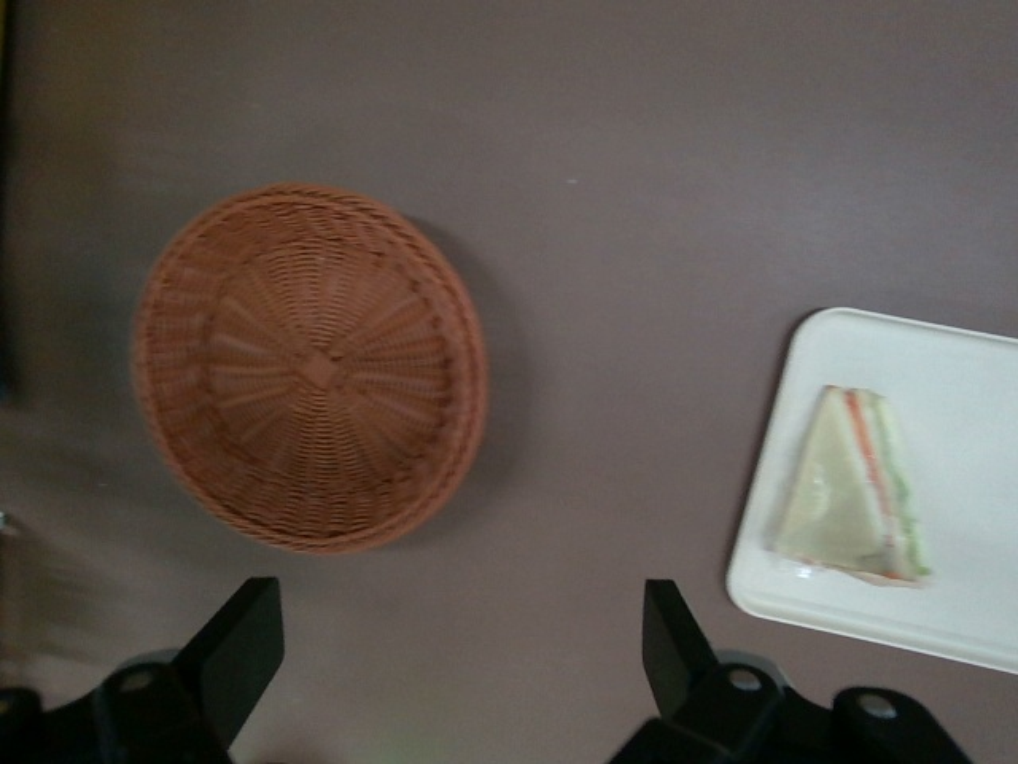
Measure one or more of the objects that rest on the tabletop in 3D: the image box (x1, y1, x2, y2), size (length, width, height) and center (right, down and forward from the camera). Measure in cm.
brown wicker basket: [135, 185, 487, 552]; [27.9, 27.9, 5.9]; [-15.5, -0.8, 50.5] cm

